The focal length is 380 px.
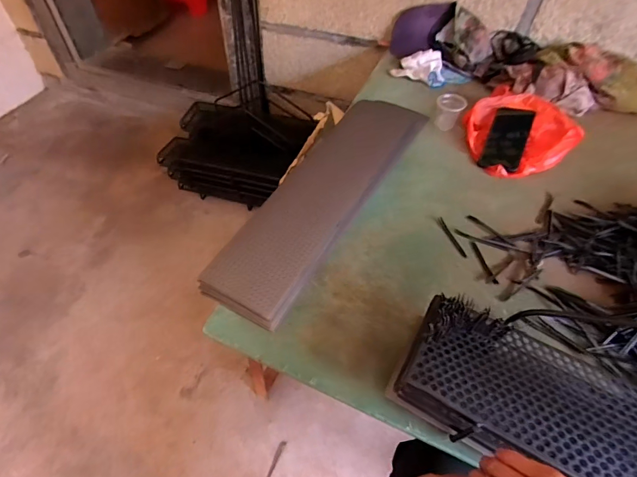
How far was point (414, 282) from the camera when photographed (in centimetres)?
64.7

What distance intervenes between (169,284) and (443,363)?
0.989 metres

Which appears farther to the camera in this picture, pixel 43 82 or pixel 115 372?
pixel 43 82

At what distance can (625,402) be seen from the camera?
0.461 metres

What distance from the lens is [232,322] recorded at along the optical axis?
574 millimetres

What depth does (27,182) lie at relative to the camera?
60.26 inches

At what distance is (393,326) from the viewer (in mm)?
597

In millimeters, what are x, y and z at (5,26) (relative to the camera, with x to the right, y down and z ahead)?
(-1491, -1011, 1678)

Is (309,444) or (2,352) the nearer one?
(309,444)

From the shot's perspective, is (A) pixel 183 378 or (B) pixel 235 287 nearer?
(B) pixel 235 287

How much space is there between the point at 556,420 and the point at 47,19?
2.222 meters

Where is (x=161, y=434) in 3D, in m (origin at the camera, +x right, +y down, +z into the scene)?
(-0.425, 0.531, 0.988)

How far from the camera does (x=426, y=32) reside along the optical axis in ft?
3.466

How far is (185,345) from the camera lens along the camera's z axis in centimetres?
111.4

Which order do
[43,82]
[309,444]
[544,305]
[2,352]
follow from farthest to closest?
[43,82] → [2,352] → [309,444] → [544,305]

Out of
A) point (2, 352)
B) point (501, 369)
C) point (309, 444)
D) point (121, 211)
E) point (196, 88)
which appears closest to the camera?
point (501, 369)

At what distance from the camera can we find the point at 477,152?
0.832 metres

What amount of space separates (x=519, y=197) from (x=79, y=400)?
1.220m

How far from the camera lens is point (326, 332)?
584 mm

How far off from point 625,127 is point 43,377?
1713 millimetres

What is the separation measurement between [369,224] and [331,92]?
2.661ft

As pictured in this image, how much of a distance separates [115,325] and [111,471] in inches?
16.42

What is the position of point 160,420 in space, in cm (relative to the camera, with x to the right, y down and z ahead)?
(-43.8, 50.4, 100.7)
